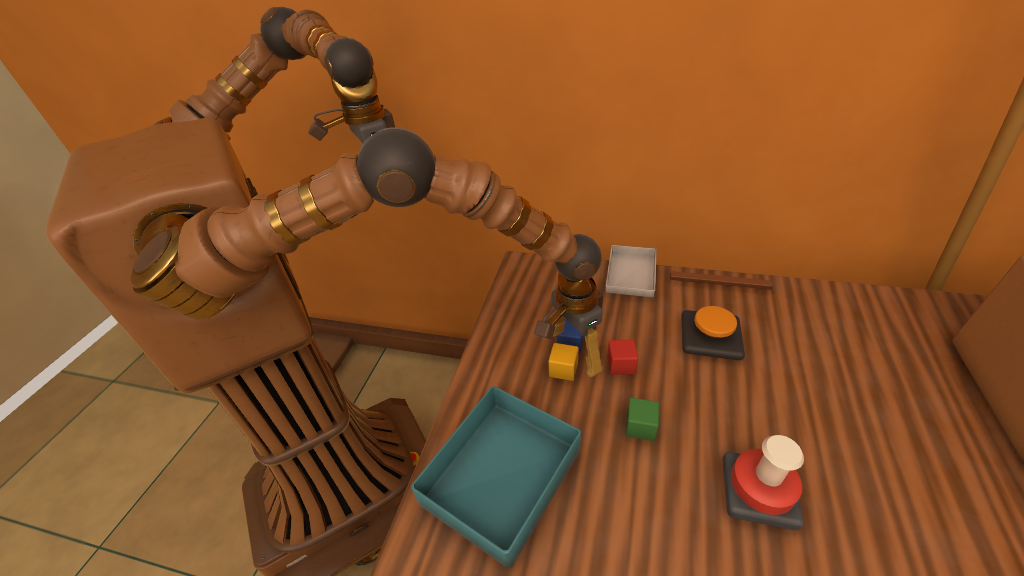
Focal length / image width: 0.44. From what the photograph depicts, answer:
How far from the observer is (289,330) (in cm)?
84.1

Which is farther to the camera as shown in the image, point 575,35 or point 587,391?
point 575,35

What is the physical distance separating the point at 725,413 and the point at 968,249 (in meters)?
0.90

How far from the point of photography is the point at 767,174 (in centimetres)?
117.1

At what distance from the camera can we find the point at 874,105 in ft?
3.34

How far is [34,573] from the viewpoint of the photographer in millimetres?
1427

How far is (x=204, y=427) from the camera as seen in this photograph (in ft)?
5.84

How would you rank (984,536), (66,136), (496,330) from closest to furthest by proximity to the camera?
(984,536)
(496,330)
(66,136)

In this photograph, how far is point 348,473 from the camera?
4.047 ft

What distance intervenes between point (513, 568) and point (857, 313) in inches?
33.99

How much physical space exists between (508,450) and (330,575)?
811 millimetres

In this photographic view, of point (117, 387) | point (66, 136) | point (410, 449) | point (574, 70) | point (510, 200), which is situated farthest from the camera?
point (117, 387)

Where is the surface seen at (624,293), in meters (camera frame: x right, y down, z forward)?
(0.259, 0.013, 1.071)

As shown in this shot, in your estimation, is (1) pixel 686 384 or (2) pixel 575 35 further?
(2) pixel 575 35

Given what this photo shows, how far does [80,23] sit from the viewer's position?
136.4 cm

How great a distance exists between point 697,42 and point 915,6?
0.39 m

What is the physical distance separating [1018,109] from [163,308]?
1.48 m

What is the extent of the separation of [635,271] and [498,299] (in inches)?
13.37

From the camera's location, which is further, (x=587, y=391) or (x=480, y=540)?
(x=587, y=391)

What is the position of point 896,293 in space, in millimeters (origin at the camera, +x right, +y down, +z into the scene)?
(838, 12, 1015)

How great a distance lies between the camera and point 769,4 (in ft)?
3.10

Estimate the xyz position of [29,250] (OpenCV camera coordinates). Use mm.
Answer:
(-2041, -159, 1970)

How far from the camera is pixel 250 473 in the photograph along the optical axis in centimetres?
149.8
